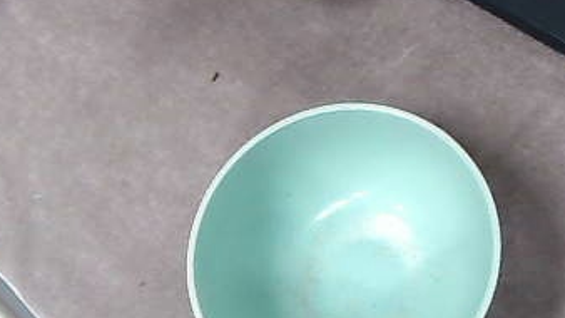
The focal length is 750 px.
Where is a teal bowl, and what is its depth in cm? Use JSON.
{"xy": [345, 246], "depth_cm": 33.7}
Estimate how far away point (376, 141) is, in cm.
30.5
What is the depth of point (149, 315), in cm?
36.4
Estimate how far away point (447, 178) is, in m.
0.288
